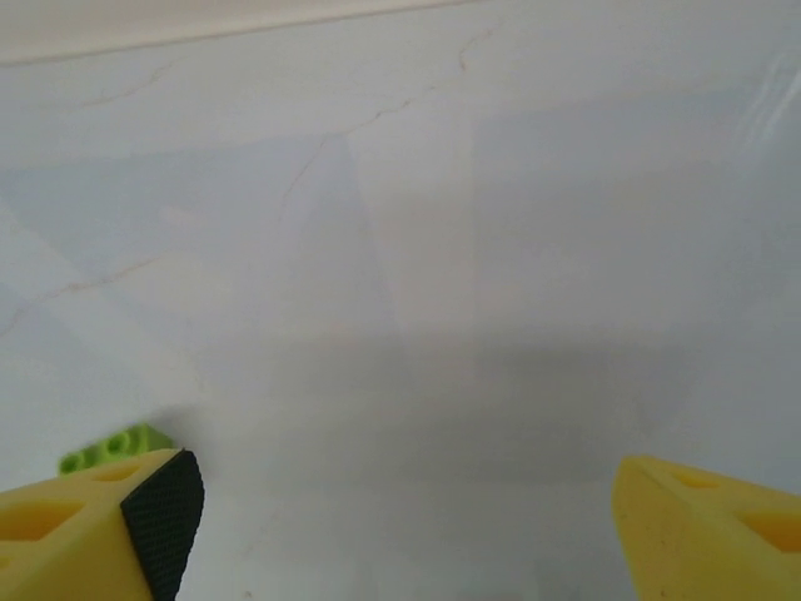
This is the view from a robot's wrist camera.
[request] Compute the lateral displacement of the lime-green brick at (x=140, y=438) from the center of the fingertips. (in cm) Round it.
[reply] Left by 9 centimeters
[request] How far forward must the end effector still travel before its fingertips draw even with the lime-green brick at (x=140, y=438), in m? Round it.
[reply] 0.06 meters
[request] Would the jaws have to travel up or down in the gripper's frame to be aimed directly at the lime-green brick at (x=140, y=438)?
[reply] Down
